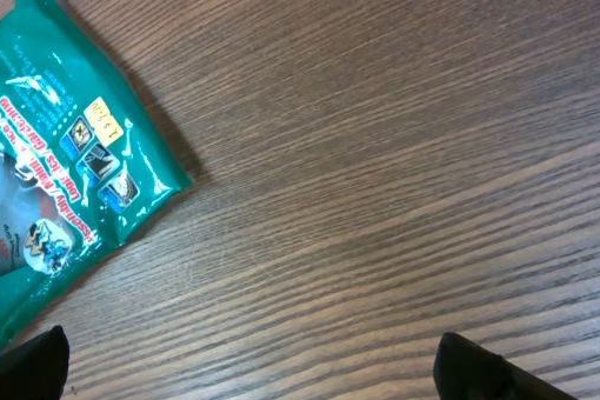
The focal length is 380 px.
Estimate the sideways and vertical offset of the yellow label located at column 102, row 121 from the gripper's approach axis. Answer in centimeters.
Left 7.1 centimeters, up 3.5 centimeters.
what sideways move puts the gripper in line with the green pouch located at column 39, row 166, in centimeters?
Left 11.0 centimeters.
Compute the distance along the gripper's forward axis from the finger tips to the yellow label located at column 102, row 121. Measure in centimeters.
Around 11.0 centimeters.
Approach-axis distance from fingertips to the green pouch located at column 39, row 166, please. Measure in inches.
Around 4.5 inches.
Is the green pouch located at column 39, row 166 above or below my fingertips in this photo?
Above.
